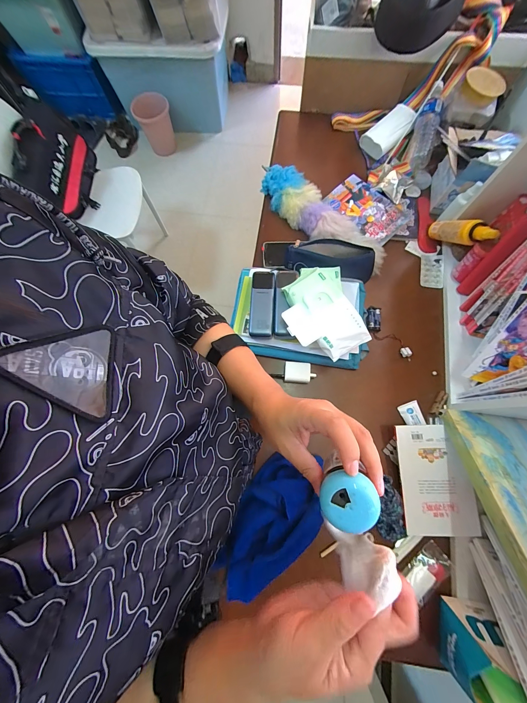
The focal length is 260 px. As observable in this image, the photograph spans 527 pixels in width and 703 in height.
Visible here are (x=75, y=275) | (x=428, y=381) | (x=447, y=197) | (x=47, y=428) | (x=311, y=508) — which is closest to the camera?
(x=47, y=428)

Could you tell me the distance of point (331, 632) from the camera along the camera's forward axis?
17.7 cm

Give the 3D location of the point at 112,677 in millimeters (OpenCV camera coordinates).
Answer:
(-91, 196, 158)

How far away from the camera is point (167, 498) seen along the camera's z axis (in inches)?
7.65

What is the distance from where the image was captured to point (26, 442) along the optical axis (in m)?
0.14

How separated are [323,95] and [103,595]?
1148mm

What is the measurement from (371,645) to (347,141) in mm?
1082

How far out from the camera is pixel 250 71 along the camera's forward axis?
198.7cm

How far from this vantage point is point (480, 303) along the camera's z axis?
22.94 inches

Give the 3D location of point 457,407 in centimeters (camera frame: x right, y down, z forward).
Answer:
(42.0, 12.1, 56.8)

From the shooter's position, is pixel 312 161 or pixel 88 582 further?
pixel 312 161

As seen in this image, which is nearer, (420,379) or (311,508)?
(311,508)

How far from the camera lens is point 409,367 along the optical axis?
62.6 centimetres

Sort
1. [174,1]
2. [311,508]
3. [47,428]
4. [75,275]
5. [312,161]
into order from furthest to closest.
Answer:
[174,1]
[312,161]
[311,508]
[75,275]
[47,428]

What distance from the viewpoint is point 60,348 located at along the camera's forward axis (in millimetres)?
166

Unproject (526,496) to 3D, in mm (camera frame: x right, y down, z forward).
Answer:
(428, 236, 428)

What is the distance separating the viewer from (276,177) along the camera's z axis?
0.73 metres

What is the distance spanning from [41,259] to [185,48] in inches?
89.70

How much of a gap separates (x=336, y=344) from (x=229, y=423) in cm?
33.5

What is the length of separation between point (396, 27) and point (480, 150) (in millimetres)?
355

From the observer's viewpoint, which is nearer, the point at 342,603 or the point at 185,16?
the point at 342,603

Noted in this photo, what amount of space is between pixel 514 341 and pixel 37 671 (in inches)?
28.02

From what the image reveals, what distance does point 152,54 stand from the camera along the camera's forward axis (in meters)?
1.70
